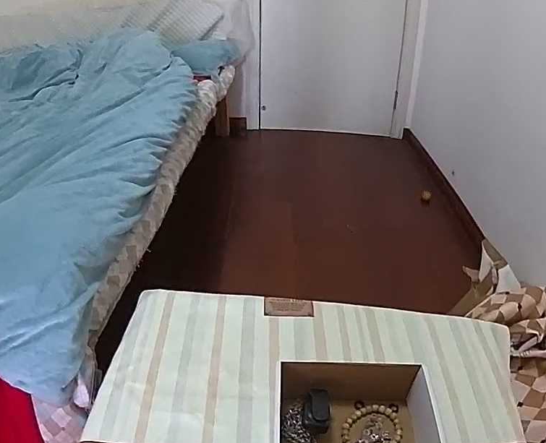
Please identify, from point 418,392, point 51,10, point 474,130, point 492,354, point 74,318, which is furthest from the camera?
point 51,10

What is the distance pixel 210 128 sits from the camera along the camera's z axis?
8.509ft

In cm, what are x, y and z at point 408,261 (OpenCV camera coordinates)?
(49.6, 13.0, 157.1)

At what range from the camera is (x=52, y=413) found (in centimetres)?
55.0

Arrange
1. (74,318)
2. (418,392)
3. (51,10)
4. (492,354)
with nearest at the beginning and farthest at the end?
(418,392) → (74,318) → (492,354) → (51,10)

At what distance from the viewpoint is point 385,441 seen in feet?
1.531

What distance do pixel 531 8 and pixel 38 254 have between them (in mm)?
1536

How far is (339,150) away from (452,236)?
902 mm

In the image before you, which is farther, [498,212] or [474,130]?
[474,130]

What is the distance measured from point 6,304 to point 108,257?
21.1cm

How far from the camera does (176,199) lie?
1.883 metres

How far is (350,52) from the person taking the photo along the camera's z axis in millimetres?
2399

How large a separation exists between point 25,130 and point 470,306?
1311 mm

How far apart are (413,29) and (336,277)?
166.8 centimetres

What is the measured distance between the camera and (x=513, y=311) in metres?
0.924

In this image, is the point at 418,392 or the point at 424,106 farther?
the point at 424,106

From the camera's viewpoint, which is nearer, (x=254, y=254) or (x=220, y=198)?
(x=254, y=254)

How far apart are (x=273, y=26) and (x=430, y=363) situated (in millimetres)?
2185

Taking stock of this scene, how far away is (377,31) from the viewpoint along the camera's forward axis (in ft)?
7.621

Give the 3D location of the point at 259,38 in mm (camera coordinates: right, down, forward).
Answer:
(-62, -1047, 2364)

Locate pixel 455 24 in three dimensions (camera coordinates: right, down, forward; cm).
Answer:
(83.9, -97.8, 183.2)

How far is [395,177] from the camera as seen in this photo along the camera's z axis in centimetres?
218.6

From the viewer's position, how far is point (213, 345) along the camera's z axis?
0.597 m
